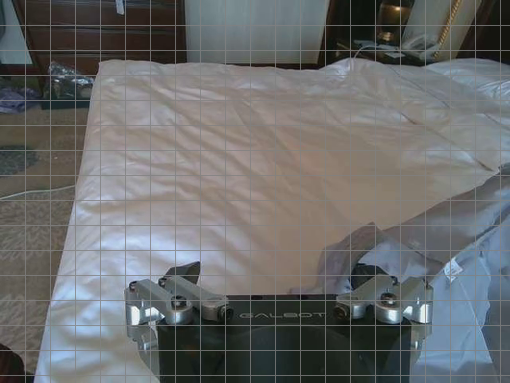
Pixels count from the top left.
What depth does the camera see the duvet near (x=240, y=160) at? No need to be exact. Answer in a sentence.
Along the camera's viewing axis, the duvet near (x=240, y=160) is 78 cm out.
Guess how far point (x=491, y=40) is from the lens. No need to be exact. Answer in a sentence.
Looking through the camera, point (x=491, y=40) is about 183 cm away.
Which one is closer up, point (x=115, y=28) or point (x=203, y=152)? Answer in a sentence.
Between point (x=115, y=28) and point (x=203, y=152), the one more in the foreground is point (x=203, y=152).
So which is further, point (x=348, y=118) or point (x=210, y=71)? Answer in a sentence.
Between point (x=348, y=118) and point (x=210, y=71), the object deeper in the scene is point (x=210, y=71).
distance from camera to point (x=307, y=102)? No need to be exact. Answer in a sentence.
The depth of point (x=307, y=102) is 116 cm.
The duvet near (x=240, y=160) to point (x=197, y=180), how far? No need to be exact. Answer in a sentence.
Going straight from the duvet near (x=240, y=160) to point (x=197, y=180) covers 14 cm.
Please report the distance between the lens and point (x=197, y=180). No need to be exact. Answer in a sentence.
From the lens, point (x=197, y=180) is about 69 cm away.
